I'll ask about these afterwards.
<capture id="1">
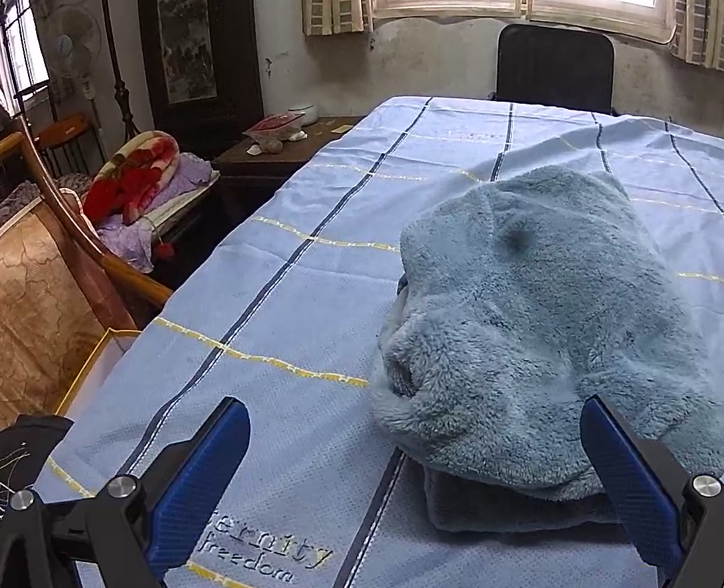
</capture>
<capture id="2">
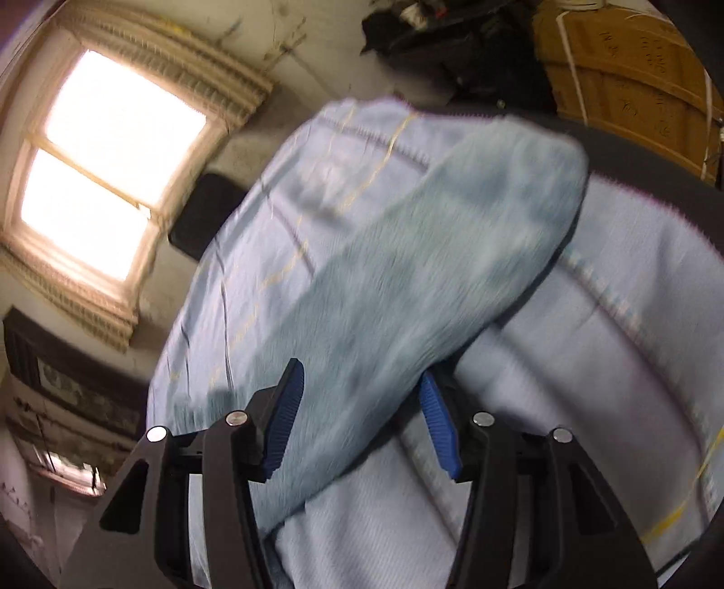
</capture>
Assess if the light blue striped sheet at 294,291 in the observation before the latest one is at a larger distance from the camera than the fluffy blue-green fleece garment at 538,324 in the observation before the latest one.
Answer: yes
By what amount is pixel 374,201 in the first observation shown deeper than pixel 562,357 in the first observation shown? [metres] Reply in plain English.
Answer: With pixel 562,357 in the first observation shown set to zero depth, pixel 374,201 in the first observation shown sits at 0.270m.
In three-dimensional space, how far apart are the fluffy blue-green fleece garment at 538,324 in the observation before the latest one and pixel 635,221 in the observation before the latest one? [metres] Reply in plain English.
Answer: As the crow flies, the fluffy blue-green fleece garment at 538,324 in the observation before the latest one to pixel 635,221 in the observation before the latest one is 0.126m.
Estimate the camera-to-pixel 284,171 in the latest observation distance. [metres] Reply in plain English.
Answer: In camera coordinates, pixel 284,171 in the latest observation has a depth of 0.421m.
